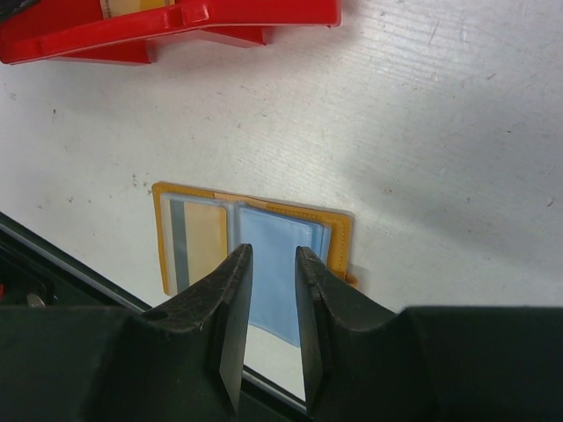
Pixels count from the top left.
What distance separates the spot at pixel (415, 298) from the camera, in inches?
The camera is 8.7 in from the spot at pixel (415, 298).
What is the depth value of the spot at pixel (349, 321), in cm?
Around 7.0 cm.
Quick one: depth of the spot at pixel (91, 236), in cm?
About 32.8 cm.
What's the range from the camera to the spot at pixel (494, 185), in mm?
About 184 mm.
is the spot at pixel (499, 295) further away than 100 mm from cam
Yes.
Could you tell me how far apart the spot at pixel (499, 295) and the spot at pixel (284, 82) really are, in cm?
Approximately 18.0 cm.
